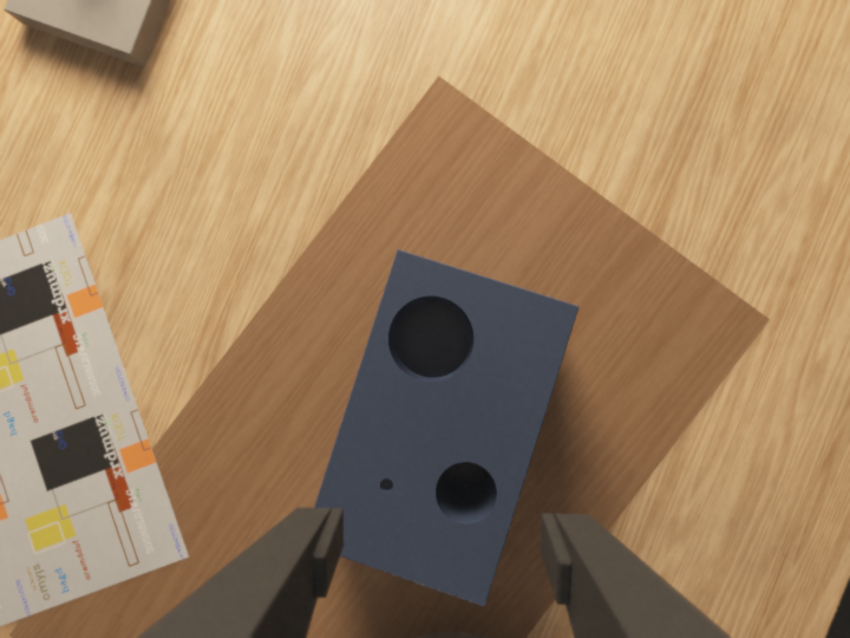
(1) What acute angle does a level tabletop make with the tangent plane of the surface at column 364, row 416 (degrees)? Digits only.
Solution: 0
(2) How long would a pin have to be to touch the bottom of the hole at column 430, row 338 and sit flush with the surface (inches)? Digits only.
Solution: 1
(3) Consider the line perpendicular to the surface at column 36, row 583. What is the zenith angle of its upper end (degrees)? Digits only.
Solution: 0
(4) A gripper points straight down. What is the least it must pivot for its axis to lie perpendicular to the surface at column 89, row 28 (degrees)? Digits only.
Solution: 0
